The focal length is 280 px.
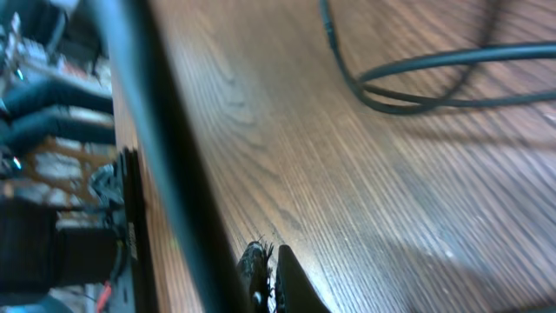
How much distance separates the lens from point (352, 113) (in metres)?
0.216

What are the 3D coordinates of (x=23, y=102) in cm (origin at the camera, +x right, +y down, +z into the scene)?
(-142.2, -29.7, 157.2)

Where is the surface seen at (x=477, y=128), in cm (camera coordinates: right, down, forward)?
(11.8, -1.6, 16.3)

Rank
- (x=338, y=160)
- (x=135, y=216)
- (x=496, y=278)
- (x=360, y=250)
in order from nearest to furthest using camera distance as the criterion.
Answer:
(x=496, y=278) → (x=360, y=250) → (x=338, y=160) → (x=135, y=216)

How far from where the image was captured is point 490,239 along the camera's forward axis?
5.84 inches

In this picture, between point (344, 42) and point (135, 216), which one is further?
point (135, 216)

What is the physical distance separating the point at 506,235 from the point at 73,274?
0.363 m

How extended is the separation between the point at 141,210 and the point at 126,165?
73 mm

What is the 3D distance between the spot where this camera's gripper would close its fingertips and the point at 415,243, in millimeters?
115

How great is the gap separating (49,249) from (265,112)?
0.802 feet

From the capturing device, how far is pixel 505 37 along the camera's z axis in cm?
16.5

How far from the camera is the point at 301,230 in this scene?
22.0 cm

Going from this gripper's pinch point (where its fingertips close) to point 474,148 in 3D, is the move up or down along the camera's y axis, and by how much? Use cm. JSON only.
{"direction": "up", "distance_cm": 3.9}

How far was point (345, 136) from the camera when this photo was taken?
215 mm

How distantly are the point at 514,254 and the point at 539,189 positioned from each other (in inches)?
1.37

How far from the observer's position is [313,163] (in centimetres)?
22.7

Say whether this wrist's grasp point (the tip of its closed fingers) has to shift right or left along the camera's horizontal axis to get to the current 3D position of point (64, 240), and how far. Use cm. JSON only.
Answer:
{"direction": "left", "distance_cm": 21.2}

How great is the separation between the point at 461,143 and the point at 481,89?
0.114ft

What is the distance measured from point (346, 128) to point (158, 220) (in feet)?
0.836

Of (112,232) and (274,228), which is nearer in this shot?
(274,228)

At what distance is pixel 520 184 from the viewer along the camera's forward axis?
14.6 centimetres

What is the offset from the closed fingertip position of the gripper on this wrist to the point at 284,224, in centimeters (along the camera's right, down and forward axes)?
(0.8, 2.2, 13.7)

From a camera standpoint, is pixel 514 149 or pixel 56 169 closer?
pixel 514 149

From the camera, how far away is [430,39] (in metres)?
0.191

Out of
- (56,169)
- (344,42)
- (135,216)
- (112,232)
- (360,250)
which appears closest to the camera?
(360,250)

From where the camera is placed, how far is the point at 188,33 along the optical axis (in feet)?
1.343

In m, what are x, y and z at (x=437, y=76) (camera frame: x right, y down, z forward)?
(0.106, -0.052, 0.184)
